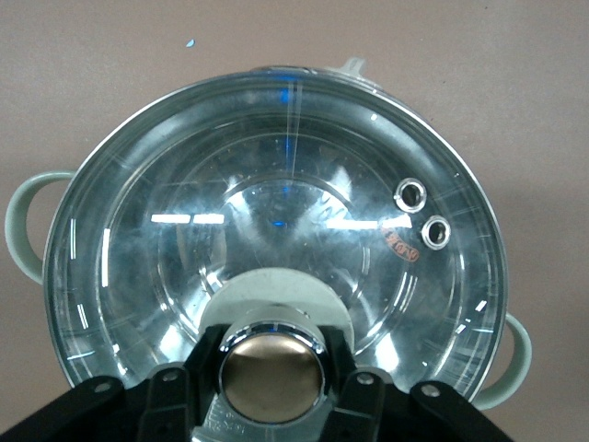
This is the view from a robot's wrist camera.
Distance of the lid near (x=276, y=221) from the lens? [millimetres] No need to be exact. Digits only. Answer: 217
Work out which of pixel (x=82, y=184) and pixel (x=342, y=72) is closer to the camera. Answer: pixel (x=82, y=184)
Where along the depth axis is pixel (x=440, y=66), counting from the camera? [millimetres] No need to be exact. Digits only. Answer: 285
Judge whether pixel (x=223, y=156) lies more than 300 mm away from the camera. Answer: nope
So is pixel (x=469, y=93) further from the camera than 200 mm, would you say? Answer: yep
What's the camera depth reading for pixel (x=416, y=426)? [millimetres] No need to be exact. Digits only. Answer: 103
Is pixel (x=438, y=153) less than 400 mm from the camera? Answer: yep
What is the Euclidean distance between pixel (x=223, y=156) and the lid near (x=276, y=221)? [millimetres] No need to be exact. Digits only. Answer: 49
